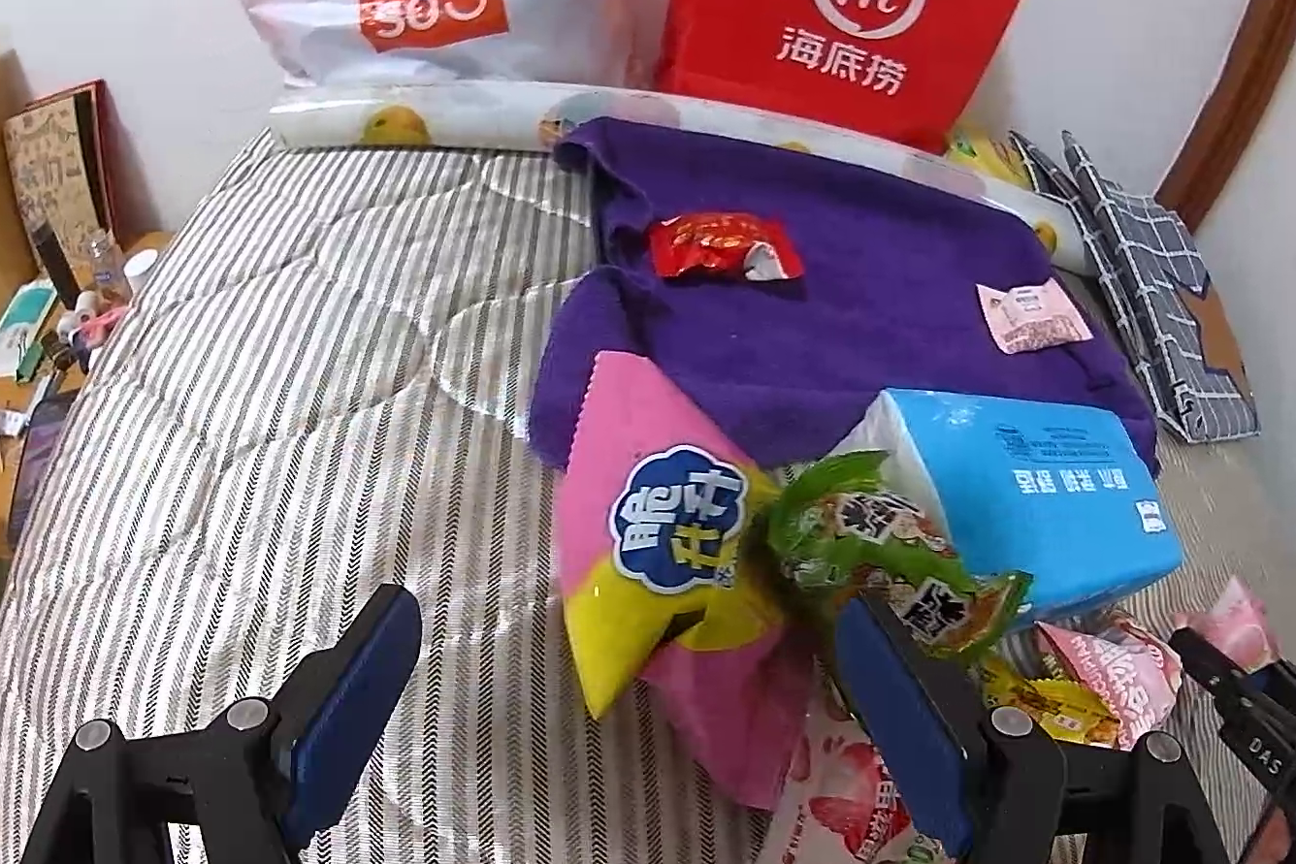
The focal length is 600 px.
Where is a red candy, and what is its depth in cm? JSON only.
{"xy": [724, 245], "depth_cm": 26.7}
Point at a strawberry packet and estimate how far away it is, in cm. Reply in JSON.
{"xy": [850, 822], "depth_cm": 13.0}
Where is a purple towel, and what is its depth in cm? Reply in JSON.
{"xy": [859, 299], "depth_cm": 30.7}
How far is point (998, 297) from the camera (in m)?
0.34
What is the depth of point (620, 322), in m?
0.21
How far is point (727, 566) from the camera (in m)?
0.13
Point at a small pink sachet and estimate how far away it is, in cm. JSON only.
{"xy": [1029, 313], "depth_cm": 31.5}
